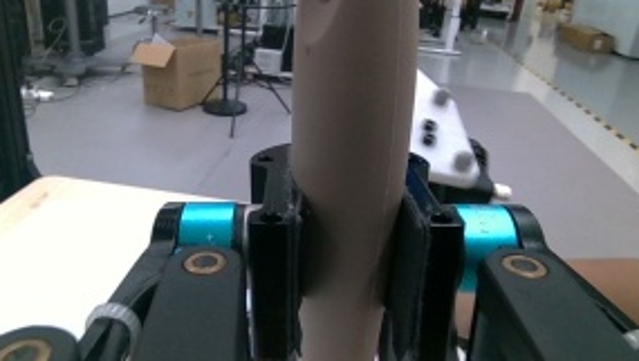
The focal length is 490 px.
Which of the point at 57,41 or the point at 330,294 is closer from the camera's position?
the point at 330,294

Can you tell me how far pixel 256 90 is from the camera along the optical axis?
3407mm

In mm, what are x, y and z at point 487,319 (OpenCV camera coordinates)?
(24, 20, 73)

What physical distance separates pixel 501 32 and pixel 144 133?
161.86 inches

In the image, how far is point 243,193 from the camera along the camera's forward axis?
2.003m

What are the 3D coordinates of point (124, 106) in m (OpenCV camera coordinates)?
(-1.164, -0.442, 2.802)

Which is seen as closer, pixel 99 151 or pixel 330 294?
pixel 330 294

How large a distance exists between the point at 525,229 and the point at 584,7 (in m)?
5.902

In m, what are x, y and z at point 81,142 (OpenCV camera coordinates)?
(-1.155, -0.185, 2.273)

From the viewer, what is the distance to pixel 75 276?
48.5 centimetres

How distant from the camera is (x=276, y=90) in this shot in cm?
345.5

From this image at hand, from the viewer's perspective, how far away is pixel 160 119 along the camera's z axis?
2.666 m

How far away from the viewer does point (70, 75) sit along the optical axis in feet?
10.073

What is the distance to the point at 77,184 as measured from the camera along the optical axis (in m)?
0.658

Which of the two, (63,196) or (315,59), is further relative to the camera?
(63,196)

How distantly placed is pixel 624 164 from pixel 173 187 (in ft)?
8.071

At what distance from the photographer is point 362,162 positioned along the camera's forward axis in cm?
8.1

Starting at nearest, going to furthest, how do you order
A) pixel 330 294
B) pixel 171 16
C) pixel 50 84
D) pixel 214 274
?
pixel 214 274, pixel 330 294, pixel 50 84, pixel 171 16

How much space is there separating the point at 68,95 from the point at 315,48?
3.215m

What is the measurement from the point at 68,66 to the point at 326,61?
11.574 ft

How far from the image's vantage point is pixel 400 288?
0.088 m

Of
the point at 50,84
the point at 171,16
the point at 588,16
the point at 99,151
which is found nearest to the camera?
the point at 99,151

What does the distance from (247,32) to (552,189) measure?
2.351 metres
